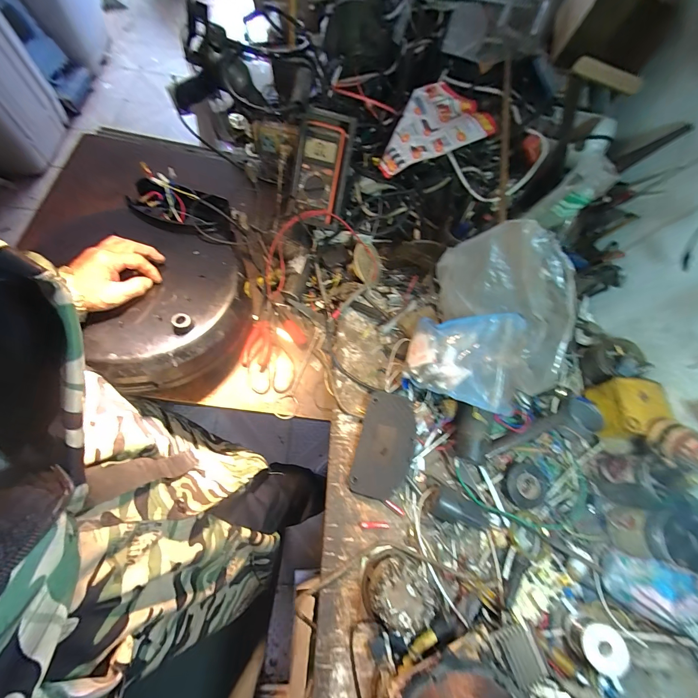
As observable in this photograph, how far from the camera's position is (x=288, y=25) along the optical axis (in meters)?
0.51

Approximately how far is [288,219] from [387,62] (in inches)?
13.69

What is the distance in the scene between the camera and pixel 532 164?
0.61 meters

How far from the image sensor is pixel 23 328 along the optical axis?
0.21 meters

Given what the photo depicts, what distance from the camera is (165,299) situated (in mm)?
523

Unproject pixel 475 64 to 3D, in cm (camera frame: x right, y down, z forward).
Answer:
(24.3, -54.7, 62.9)

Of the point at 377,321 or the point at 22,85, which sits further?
the point at 22,85

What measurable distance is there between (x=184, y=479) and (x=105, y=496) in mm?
148

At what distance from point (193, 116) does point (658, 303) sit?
74.06 inches

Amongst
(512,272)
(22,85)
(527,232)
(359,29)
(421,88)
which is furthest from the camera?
(22,85)

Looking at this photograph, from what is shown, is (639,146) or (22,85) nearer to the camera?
(639,146)

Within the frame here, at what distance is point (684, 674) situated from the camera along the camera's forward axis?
1.386 feet

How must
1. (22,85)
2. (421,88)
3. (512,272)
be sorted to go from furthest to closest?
(22,85), (421,88), (512,272)

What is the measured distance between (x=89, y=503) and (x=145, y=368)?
0.680ft

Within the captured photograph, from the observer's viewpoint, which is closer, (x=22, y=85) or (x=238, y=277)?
(x=238, y=277)

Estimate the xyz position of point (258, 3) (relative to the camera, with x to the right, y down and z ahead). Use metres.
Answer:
(-0.225, -0.859, 0.812)

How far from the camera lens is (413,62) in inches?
23.53

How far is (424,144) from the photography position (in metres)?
0.63

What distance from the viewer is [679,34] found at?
0.54 m

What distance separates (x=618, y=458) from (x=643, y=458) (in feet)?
0.18

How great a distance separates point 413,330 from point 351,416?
19.2 cm

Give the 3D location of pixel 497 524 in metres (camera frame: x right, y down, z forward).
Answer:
(0.242, 0.287, 0.533)

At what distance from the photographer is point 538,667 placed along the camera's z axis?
428mm
